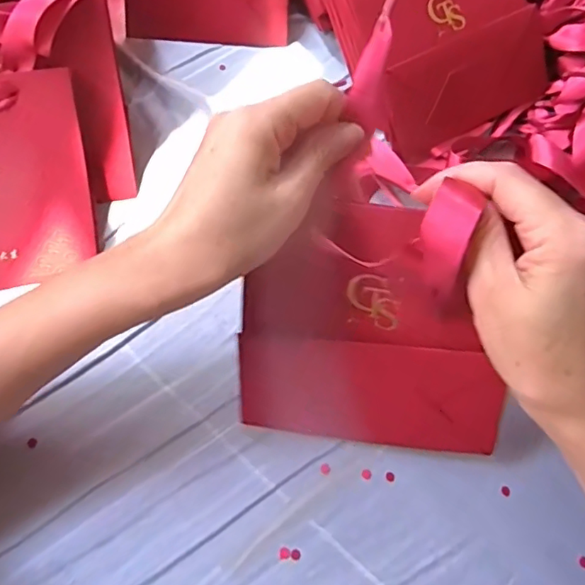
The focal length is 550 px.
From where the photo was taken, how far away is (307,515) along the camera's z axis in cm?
32.2

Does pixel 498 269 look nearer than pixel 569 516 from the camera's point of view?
Yes

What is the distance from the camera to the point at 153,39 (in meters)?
0.46

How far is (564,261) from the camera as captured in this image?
21.5cm

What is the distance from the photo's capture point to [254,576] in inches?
12.29

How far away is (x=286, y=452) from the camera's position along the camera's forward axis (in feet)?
1.09

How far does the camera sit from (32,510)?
32.0 centimetres

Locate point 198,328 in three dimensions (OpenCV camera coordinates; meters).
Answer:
(-0.060, 0.020, 0.358)

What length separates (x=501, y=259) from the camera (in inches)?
9.30

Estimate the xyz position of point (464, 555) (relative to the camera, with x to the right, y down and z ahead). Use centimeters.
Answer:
(9.2, 13.6, 31.8)

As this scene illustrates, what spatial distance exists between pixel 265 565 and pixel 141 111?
0.33 meters

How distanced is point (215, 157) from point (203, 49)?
270 mm

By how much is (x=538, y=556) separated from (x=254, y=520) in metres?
0.15

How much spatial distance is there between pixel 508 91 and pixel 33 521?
42.0 centimetres

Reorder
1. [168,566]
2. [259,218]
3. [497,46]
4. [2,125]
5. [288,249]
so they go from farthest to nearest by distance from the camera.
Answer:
[497,46]
[2,125]
[168,566]
[288,249]
[259,218]

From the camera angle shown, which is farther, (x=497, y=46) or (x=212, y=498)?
(x=497, y=46)

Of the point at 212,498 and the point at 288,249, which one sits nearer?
the point at 288,249

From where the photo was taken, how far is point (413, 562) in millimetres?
316

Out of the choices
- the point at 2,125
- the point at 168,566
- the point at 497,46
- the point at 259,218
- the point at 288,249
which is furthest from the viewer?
the point at 497,46

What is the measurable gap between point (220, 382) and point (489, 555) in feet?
0.57

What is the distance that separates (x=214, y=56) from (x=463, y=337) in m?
0.32

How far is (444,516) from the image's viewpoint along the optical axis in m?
0.32

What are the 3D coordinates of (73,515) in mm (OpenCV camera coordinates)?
(-118, 116, 320)
